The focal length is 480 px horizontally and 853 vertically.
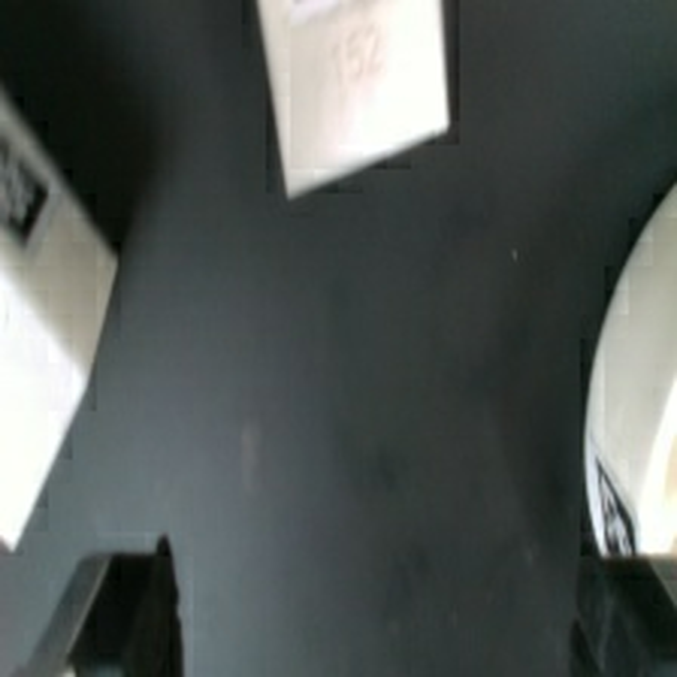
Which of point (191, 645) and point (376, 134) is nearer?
point (376, 134)

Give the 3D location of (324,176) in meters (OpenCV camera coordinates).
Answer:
(-0.004, -0.019, 0.103)

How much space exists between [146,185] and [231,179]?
24 mm

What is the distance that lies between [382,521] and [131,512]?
83 millimetres

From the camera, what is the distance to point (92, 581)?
0.07 m

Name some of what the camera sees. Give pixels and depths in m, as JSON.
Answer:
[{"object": "leg", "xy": [358, 86], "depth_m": 0.100}]

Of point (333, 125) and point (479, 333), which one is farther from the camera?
point (479, 333)

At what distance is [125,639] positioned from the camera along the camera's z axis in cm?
6.8

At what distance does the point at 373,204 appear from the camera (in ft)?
0.46

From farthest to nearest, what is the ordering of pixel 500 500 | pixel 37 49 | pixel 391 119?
pixel 500 500 > pixel 37 49 > pixel 391 119

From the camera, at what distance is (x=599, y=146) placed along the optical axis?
136 mm

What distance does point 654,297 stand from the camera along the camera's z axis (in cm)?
12.8

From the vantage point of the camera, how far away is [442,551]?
0.16 meters

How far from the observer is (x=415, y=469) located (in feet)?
0.51

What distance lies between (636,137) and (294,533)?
0.12 m

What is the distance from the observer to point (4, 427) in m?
0.11

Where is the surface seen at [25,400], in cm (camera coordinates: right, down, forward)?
(-7.4, 0.9, 11.1)

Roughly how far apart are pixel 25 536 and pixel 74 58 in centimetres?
9.2
